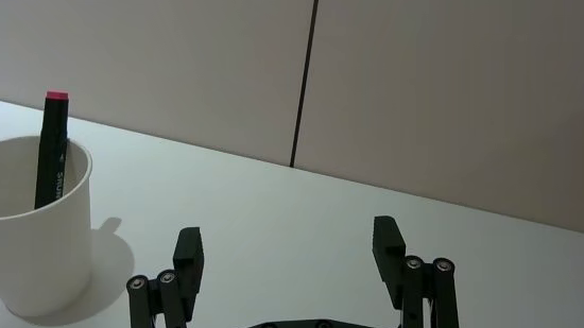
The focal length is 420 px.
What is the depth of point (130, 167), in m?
0.475
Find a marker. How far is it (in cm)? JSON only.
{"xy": [54, 122], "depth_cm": 30.3}
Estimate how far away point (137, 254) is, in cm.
37.3
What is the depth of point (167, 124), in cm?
51.9
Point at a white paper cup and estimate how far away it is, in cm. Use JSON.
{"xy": [33, 254], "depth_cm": 26.7}
